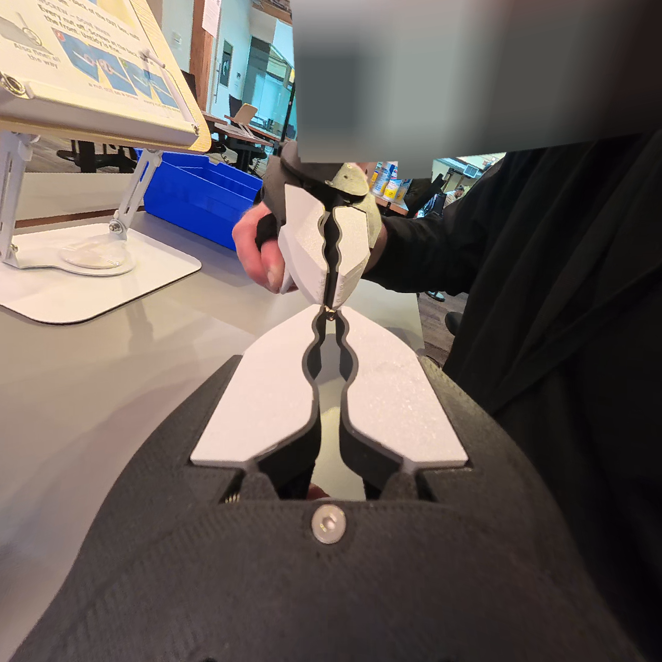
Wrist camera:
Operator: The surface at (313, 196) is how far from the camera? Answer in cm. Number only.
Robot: 21.0
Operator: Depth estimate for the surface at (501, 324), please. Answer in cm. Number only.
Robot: 26.9
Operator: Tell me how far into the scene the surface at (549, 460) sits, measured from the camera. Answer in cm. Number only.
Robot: 20.2
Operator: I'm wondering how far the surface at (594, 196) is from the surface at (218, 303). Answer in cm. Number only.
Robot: 40.6
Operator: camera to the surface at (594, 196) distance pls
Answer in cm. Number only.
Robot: 22.9
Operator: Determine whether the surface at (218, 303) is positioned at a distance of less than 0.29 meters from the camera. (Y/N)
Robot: N
